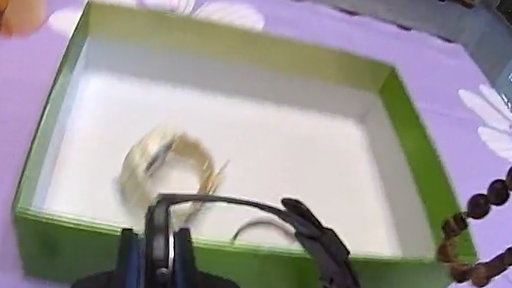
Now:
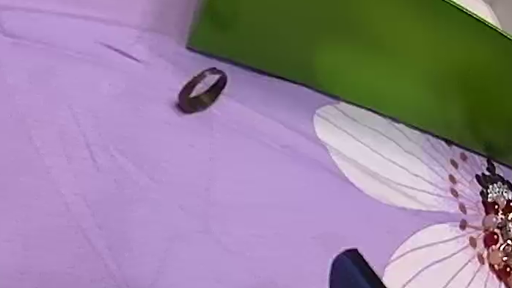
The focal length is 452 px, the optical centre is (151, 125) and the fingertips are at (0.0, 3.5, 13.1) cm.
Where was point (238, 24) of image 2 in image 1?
[62, 251]
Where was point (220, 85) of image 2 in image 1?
out of view
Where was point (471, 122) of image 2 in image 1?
out of view
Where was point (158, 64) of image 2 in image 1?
out of view
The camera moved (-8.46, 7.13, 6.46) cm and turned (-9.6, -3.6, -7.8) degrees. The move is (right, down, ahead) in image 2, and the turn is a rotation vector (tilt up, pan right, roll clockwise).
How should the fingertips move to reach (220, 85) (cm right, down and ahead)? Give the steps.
Match in image 1: out of view, so can't triangulate
Depth ~ 18.2 cm
Right of the camera = (x - centre x) * depth / focal length = (220 - 151) * 18.2 / 452 = 2.8 cm
Down from the camera = (y - centre y) * depth / focal length = (85 - 125) * 18.2 / 452 = -1.6 cm
Offset = (right, down, depth) - fingertips = (2.8, -1.6, 18.2) - (0.0, 3.5, 13.1) = (2.8, -5.1, 5.1) cm
Would closing now pinch that exact spot? no
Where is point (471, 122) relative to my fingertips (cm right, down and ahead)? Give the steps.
Match in image 1: out of view, so can't triangulate
Depth ~ 19.0 cm
Right of the camera ~ 16.4 cm
Down from the camera ~ -0.2 cm
Offset = (right, down, depth) - fingertips = (16.4, -0.2, 19.0) - (0.0, 3.5, 13.1) = (16.4, -3.7, 5.9) cm
Would closing now pinch that exact spot? no
